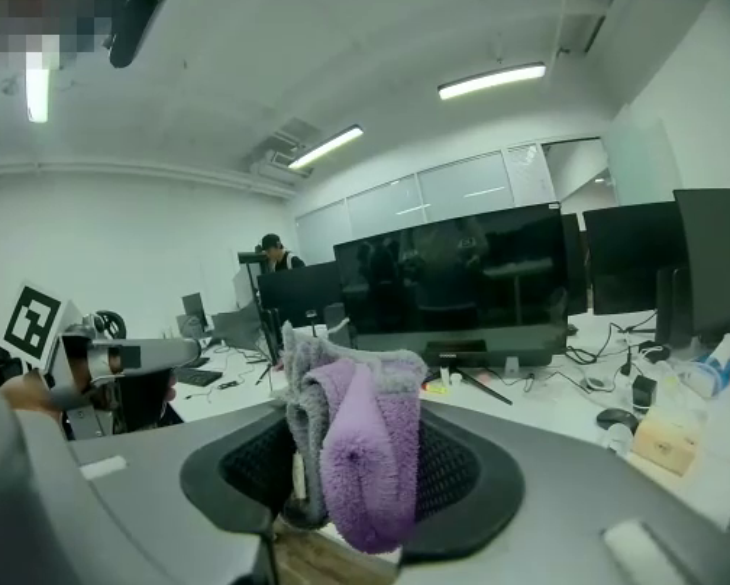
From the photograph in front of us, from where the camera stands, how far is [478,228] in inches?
19.84

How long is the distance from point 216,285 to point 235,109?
2.536 m

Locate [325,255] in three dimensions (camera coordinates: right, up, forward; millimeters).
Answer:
(-739, 687, 3981)

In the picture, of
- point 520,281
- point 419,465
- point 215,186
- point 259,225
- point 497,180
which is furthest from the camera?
point 259,225

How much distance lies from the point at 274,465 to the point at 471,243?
0.574m

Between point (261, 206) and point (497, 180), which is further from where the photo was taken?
point (261, 206)

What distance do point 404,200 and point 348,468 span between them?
3.488 metres

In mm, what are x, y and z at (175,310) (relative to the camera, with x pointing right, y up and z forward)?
(-2441, -249, 2273)

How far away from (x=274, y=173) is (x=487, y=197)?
3.455 meters

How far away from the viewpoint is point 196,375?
861 mm

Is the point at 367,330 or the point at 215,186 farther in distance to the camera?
the point at 215,186

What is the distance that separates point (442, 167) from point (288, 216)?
9.943 ft

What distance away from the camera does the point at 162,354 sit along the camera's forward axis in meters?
0.149

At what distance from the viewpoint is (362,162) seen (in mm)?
3332

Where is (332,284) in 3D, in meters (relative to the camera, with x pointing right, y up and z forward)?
(-0.206, 0.050, 1.371)

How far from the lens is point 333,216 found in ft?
12.357

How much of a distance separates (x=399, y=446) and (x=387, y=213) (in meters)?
3.523

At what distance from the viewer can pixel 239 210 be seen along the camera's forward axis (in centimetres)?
325.4

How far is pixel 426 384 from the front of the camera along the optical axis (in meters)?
0.629

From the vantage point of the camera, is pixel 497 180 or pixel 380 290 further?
pixel 497 180

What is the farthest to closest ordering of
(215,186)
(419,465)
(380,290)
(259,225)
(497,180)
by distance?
(259,225) > (215,186) > (497,180) > (380,290) > (419,465)

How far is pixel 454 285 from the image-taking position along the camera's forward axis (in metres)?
0.555

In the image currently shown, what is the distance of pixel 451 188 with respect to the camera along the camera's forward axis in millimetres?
2853
